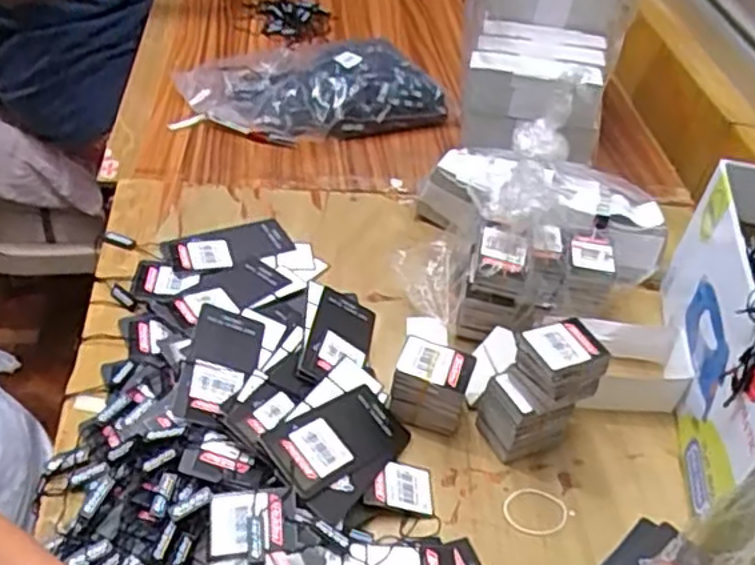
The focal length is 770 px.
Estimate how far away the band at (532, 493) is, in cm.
51.7
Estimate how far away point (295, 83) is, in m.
0.822
